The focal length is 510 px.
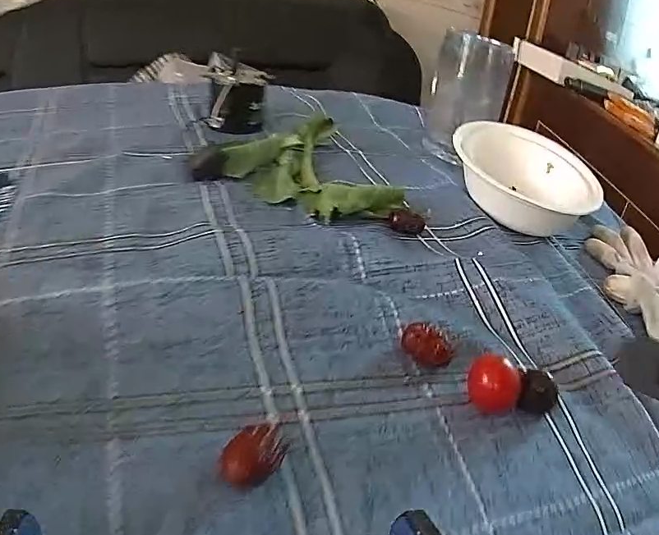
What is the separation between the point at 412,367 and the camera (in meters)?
0.267

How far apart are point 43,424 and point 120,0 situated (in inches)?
49.64

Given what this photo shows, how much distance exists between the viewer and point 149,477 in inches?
7.00

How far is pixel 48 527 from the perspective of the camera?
0.484 feet

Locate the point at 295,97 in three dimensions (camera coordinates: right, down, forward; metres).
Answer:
(-0.034, -0.215, 0.611)

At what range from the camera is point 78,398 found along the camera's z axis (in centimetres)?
20.1

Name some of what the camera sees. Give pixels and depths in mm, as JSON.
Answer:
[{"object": "dark round fruit", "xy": [537, 392], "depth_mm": 251}]

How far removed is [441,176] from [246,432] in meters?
0.370

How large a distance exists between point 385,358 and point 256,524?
0.120m

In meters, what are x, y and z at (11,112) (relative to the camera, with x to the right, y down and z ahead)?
(-0.349, -0.201, 0.488)

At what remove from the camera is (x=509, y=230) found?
1.451 feet

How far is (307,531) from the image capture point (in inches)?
6.90

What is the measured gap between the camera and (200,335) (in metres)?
0.248

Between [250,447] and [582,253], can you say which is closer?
[250,447]

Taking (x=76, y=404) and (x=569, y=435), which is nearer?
(x=76, y=404)

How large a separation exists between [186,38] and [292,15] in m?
0.283

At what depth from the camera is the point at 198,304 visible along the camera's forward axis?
25.3 cm
